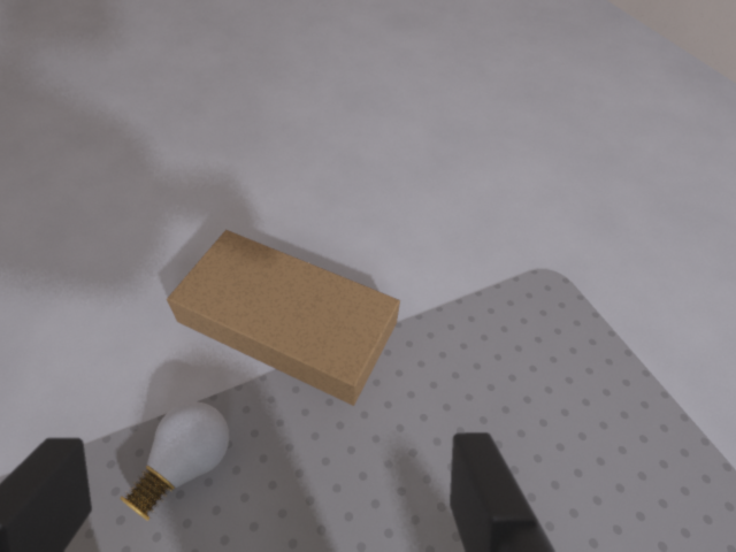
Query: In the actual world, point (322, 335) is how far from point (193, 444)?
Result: Roughly 8 centimetres
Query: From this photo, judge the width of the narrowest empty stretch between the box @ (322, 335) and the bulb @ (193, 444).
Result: Roughly 4 centimetres
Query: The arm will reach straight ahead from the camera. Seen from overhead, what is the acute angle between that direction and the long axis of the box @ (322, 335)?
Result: Roughly 68°
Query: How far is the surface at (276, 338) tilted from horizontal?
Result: Roughly 0°
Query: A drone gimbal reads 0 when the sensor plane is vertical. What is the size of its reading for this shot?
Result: Roughly 53°
